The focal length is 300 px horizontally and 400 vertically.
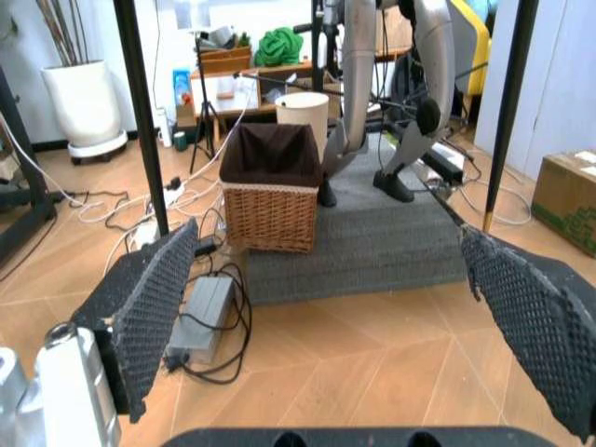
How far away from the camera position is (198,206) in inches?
61.96

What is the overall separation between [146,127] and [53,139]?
7.279ft

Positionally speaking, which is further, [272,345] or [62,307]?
[62,307]

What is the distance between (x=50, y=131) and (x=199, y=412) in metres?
2.569

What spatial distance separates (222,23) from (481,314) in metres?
2.227

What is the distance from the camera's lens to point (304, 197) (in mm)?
948

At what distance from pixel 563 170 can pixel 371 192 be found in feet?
2.422

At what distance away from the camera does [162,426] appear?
0.748 meters

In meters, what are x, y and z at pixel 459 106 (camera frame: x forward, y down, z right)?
(2.106, -0.610, 1.154)

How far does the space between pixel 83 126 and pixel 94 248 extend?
1033 millimetres

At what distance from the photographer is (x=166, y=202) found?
159.7cm

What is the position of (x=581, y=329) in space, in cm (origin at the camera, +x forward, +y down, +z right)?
(7.3, 2.0, 7.0)

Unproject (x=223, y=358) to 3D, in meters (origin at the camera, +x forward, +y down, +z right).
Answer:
(0.876, 0.296, -0.211)

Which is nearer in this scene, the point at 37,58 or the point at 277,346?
the point at 277,346

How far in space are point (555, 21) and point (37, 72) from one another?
3288mm

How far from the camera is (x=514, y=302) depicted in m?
0.096

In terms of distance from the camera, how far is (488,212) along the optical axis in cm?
112.2

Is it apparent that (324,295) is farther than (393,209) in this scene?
No

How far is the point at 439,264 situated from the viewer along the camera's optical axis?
39.94 inches

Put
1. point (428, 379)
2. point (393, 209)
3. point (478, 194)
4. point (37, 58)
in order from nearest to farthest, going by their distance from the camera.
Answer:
point (428, 379) → point (393, 209) → point (478, 194) → point (37, 58)

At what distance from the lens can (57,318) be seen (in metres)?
1.036

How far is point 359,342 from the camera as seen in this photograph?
88.9 centimetres

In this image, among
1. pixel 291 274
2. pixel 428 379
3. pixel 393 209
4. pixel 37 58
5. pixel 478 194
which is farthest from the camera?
pixel 37 58
